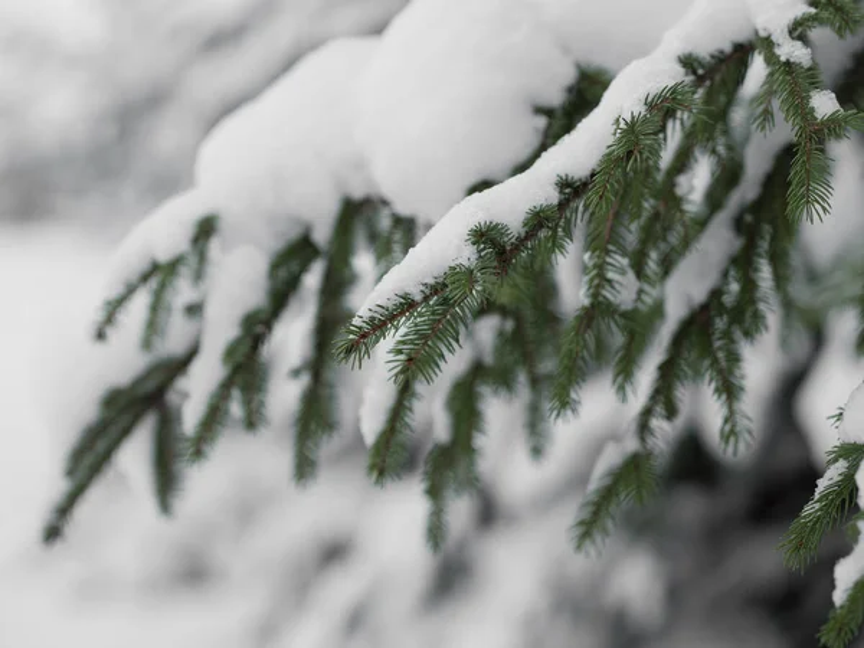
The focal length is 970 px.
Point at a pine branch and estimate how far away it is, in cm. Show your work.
Location: (323, 342)
Edges: (303, 480), (349, 200)
Span in the image = sqrt((349 - 303)**2 + (480 - 200)**2) = 284 px
True span ~ 20.0 cm
Depth = focal length * true span / span in the image = 970 * 20.0 / 284 = 68.3 cm
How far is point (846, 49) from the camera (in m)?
0.599
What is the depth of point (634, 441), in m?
0.623
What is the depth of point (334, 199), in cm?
68.0
